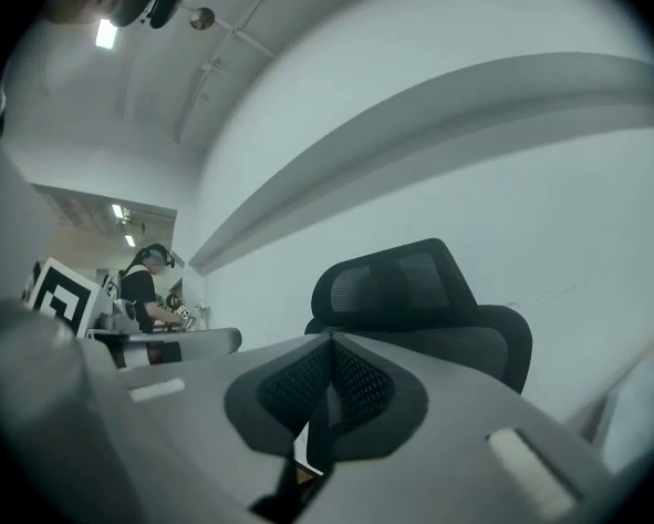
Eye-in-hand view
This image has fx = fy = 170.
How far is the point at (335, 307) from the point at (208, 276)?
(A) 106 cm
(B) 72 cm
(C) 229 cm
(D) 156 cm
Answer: (D) 156 cm
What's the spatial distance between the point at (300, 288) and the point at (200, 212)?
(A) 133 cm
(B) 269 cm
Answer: (A) 133 cm
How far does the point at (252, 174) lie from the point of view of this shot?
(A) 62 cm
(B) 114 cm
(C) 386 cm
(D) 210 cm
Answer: (A) 62 cm
